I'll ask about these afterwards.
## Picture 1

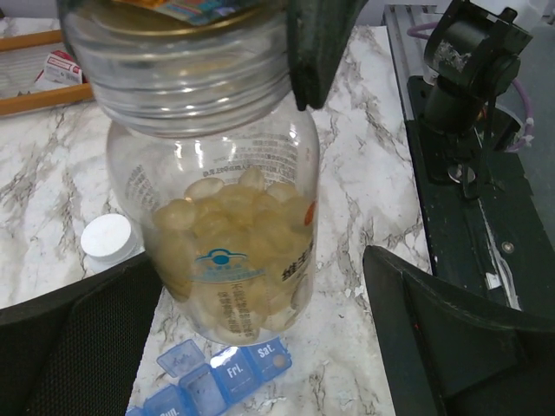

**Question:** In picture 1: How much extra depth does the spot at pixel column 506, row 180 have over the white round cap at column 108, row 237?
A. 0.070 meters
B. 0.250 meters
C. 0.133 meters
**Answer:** C.

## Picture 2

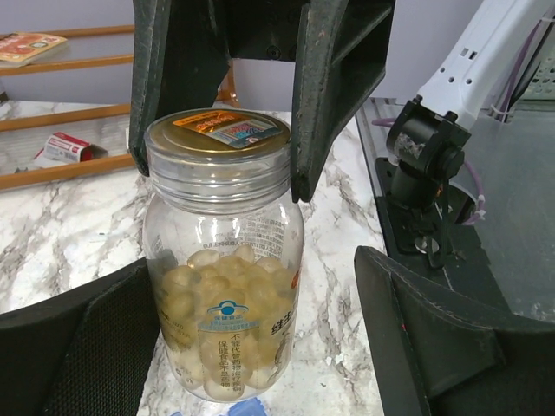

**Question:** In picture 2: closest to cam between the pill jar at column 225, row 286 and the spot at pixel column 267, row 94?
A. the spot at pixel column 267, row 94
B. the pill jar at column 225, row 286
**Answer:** B.

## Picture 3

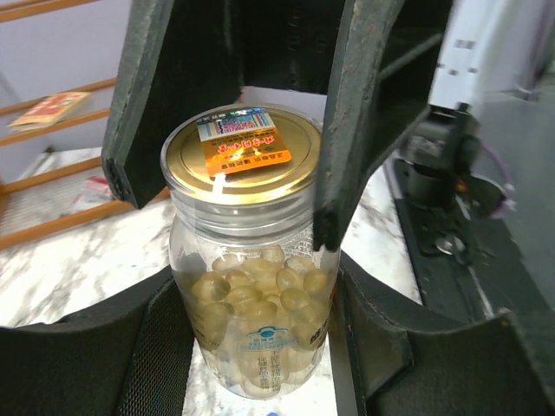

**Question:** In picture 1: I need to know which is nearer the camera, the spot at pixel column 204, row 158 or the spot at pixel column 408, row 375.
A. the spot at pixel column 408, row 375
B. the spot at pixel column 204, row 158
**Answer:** B.

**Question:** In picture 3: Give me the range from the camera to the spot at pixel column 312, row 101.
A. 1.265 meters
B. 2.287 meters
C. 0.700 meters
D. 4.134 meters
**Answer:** C.

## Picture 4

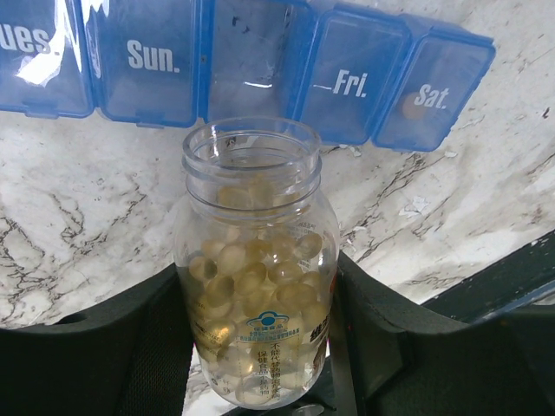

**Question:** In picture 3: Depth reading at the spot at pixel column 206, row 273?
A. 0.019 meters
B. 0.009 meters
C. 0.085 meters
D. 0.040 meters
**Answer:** C.

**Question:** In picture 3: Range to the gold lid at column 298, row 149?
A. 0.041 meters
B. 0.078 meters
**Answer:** B.

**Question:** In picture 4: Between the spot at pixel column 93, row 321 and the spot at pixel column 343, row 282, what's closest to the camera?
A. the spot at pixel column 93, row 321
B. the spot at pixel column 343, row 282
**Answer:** A.

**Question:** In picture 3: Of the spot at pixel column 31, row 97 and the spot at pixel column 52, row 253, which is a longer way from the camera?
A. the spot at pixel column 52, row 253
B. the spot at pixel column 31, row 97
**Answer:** B.

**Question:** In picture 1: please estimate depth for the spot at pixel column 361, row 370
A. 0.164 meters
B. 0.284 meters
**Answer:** B.

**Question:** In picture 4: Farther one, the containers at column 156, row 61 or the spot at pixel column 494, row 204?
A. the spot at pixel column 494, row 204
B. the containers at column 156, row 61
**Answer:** A.

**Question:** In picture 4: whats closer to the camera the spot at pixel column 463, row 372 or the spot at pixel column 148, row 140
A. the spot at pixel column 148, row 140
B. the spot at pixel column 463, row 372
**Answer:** B.

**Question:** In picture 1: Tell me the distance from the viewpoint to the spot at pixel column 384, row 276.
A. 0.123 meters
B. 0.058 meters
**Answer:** A.

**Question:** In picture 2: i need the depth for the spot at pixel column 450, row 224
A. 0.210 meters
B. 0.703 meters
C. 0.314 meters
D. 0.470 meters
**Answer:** D.

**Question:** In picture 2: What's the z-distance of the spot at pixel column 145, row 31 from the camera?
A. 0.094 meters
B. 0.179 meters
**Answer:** A.

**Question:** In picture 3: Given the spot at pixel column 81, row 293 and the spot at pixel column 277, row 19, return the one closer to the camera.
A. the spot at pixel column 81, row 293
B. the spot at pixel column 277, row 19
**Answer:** B.

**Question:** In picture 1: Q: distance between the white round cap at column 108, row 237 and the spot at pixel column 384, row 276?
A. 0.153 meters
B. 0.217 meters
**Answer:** B.

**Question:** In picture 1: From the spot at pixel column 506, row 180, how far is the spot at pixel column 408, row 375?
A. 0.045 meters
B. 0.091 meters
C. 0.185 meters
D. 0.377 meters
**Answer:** D.

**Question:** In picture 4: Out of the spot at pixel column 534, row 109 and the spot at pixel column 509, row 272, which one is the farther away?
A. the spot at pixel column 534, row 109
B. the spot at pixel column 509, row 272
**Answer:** B.

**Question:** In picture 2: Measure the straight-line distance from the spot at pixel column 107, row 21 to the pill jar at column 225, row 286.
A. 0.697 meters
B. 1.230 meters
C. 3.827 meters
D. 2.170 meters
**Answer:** A.

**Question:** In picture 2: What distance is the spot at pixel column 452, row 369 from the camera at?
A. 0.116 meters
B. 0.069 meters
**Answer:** B.

